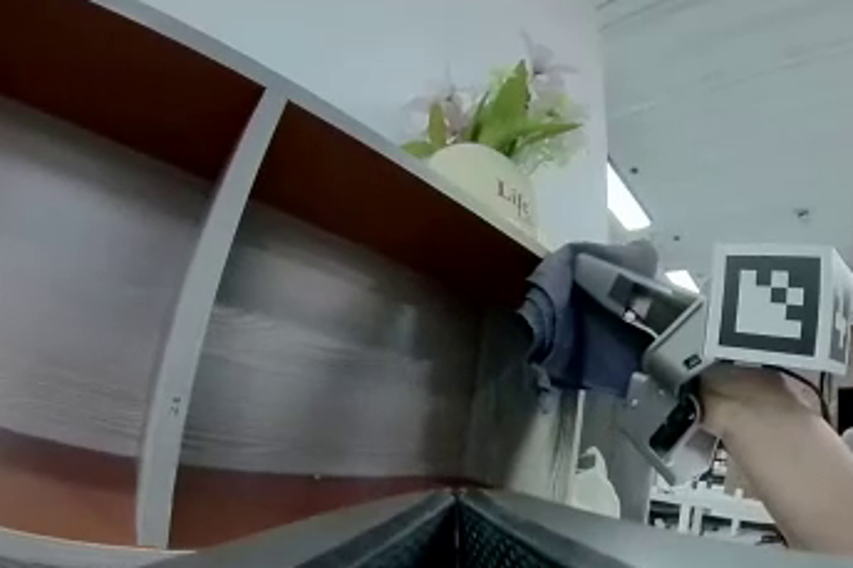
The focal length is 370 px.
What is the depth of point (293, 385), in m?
0.282
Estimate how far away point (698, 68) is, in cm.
151.2
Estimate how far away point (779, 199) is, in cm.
218.5
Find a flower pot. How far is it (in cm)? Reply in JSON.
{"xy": [472, 169], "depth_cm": 29.3}
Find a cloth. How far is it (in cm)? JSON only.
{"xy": [581, 348], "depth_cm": 29.3}
